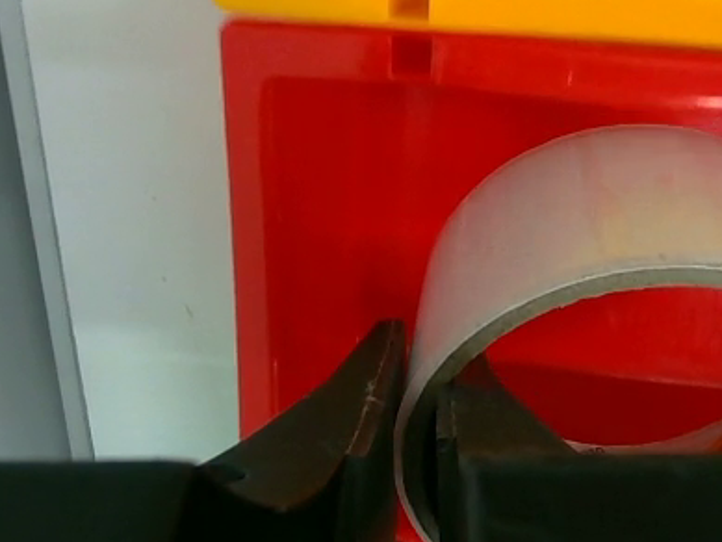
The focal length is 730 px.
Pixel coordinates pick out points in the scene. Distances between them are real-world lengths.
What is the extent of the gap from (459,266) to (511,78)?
34mm

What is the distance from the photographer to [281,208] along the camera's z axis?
150mm

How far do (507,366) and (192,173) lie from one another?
0.116m

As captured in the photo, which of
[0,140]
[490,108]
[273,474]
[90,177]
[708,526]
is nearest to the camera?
[708,526]

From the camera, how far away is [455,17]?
0.119 m

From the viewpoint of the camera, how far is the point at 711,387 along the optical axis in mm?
213

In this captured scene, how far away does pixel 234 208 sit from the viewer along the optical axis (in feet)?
0.480

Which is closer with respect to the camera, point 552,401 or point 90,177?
point 552,401

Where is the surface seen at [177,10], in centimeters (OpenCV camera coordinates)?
(-5.2, -7.5, 21.5)

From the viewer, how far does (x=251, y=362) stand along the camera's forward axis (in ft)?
0.524

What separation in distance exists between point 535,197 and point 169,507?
0.096 metres

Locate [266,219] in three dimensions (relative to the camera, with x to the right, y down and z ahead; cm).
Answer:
(-1.8, -1.0, 14.6)

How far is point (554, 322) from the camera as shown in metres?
0.217

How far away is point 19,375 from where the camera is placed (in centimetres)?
37.6

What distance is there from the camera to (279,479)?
7.2cm

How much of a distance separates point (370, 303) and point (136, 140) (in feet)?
0.291

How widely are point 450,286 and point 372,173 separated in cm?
10.0

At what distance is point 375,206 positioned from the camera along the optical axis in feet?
0.721

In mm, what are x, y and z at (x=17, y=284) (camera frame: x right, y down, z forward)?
(-162, 6, 365)

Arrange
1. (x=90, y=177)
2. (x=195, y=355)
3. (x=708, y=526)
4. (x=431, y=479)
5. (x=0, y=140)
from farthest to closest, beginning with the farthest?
1. (x=0, y=140)
2. (x=195, y=355)
3. (x=90, y=177)
4. (x=431, y=479)
5. (x=708, y=526)

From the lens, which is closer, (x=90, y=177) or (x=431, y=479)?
(x=431, y=479)

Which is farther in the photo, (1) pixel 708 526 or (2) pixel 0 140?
(2) pixel 0 140

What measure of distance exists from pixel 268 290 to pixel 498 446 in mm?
79
